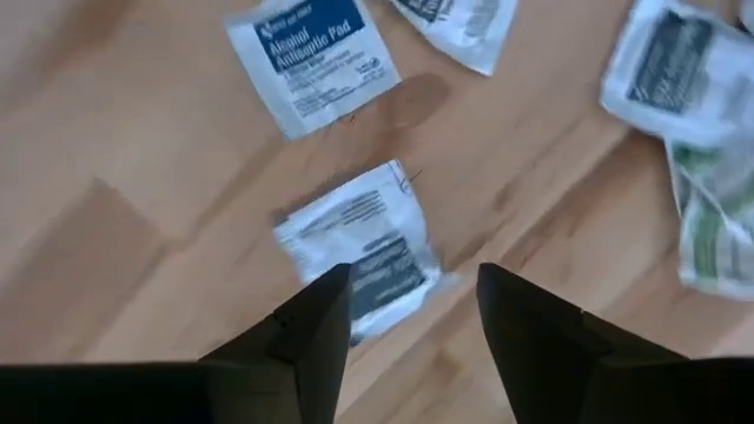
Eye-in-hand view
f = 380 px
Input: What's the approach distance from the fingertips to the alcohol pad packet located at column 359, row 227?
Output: 4.4 centimeters
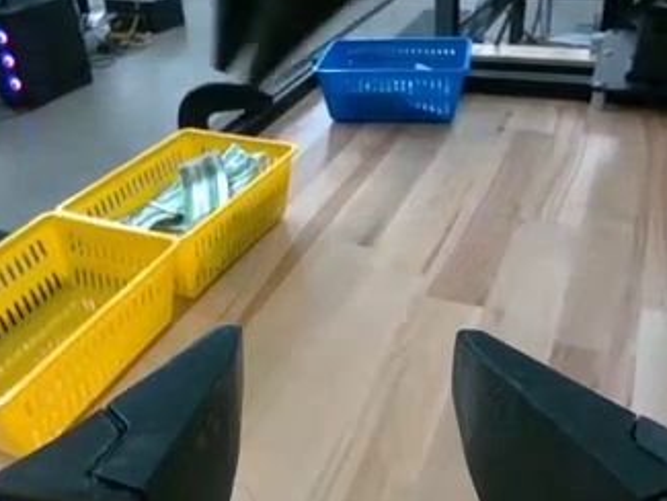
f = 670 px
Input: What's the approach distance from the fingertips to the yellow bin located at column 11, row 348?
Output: 27.8 centimeters
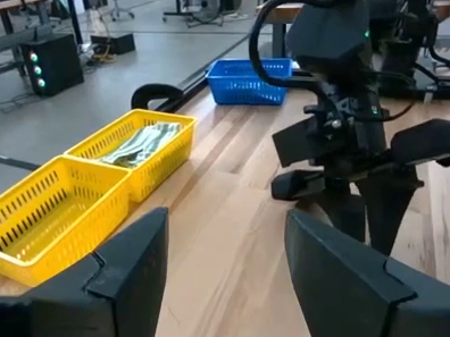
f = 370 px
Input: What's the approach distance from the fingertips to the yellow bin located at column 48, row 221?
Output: 28.8 centimeters
